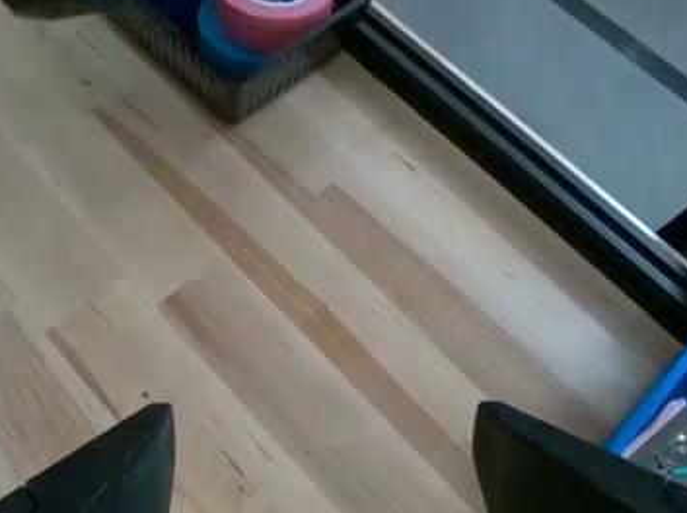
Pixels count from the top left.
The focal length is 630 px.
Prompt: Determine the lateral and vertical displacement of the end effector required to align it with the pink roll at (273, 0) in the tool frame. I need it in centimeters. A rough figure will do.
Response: Left by 1 centimeter and up by 10 centimeters

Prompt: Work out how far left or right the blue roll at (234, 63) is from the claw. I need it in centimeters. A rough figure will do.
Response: Left by 3 centimeters

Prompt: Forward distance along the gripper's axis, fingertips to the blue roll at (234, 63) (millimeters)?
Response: 256 millimeters

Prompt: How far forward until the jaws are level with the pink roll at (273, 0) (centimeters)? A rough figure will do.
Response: 26 centimeters

